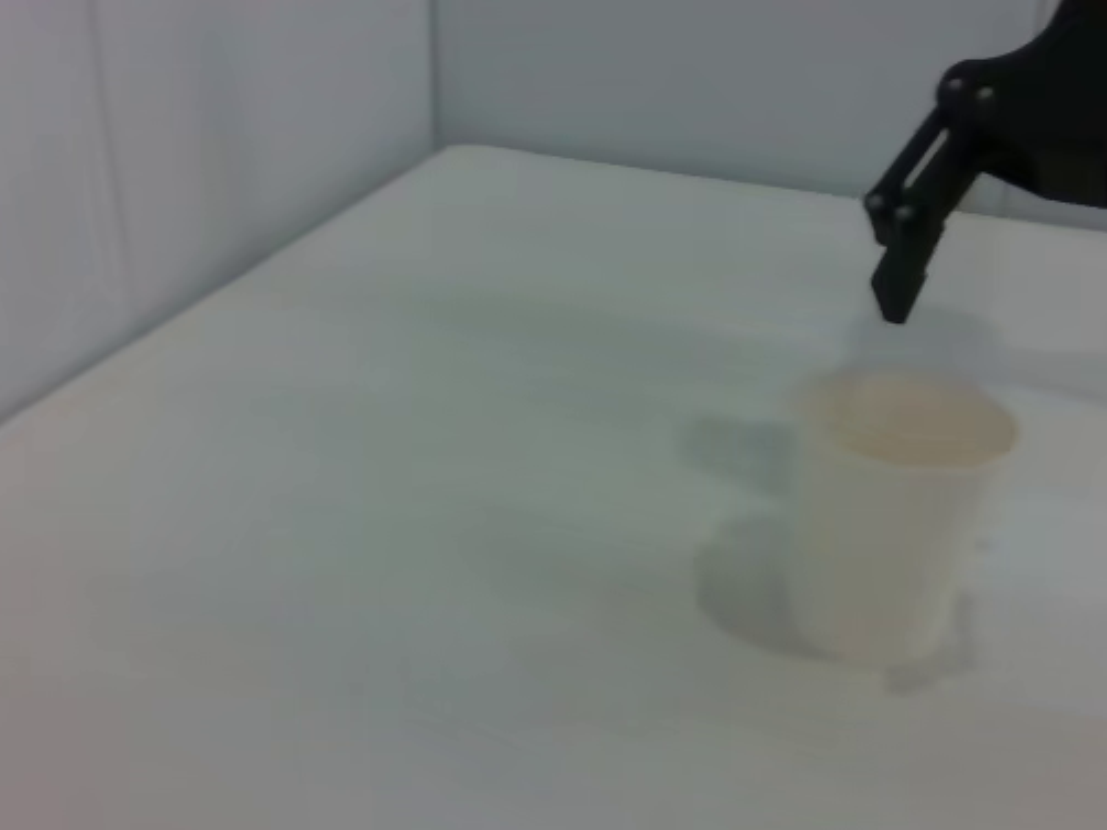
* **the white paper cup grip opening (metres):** 0.057
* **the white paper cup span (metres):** 0.097
